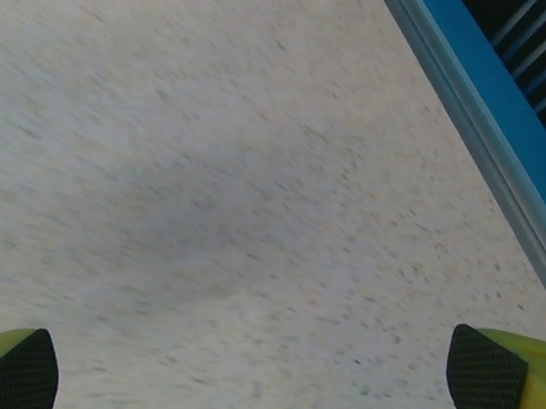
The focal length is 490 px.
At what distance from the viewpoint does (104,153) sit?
0.290 meters

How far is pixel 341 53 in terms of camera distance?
379 mm

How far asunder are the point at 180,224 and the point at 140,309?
0.054 m

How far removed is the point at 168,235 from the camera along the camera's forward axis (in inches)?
10.95

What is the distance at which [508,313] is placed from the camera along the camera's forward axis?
1.029ft

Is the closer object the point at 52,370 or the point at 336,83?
the point at 52,370

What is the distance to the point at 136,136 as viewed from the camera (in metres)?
0.300

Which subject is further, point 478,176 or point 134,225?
point 478,176

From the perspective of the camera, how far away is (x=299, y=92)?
0.351m

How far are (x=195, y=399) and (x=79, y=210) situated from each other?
4.75 inches

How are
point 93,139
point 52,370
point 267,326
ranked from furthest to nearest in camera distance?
point 93,139 > point 267,326 > point 52,370

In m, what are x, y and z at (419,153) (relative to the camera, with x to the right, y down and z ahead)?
(0.105, -0.037, 0.353)

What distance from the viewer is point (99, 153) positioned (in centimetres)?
28.9

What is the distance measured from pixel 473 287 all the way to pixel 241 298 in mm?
150

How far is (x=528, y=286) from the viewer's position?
1.071 feet

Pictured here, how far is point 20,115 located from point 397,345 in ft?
0.864

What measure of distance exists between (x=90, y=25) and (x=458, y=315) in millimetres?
311

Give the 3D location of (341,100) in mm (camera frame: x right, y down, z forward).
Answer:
(50, -77, 357)

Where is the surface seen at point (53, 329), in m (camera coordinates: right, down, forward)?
(-0.111, 0.063, 0.241)

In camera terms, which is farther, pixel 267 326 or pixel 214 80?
pixel 214 80

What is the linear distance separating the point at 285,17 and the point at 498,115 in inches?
8.13

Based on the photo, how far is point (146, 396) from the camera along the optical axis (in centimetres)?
24.0

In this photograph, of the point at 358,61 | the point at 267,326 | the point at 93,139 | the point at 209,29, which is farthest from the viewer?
the point at 358,61
